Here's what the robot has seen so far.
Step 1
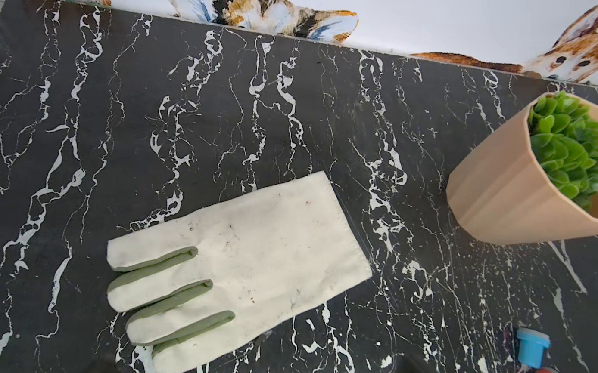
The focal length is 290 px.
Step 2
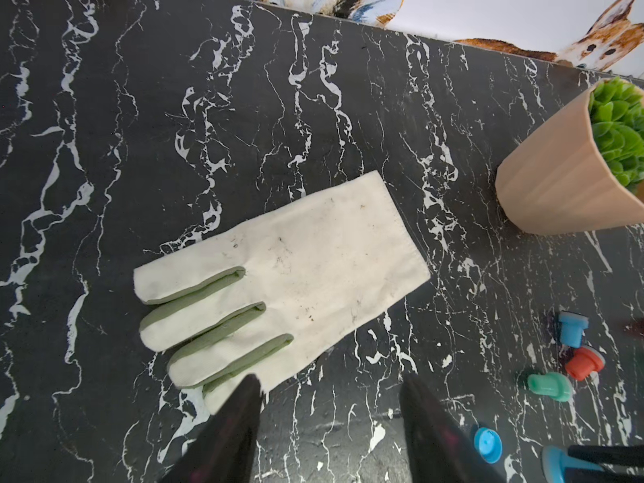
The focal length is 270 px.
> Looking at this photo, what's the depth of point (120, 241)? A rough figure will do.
24 centimetres
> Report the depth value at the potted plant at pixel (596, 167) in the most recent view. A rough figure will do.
22 centimetres
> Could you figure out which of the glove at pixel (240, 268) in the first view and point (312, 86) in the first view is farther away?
point (312, 86) in the first view
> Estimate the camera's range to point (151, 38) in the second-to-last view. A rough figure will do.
38 centimetres
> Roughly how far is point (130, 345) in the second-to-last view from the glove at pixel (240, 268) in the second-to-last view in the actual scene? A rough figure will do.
12 centimetres
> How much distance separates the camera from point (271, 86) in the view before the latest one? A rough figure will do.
40 centimetres
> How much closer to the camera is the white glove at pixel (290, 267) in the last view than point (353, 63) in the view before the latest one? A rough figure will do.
21 centimetres
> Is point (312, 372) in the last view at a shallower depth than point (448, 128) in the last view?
yes
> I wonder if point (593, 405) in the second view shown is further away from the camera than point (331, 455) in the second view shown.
yes
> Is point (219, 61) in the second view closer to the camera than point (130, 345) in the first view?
no
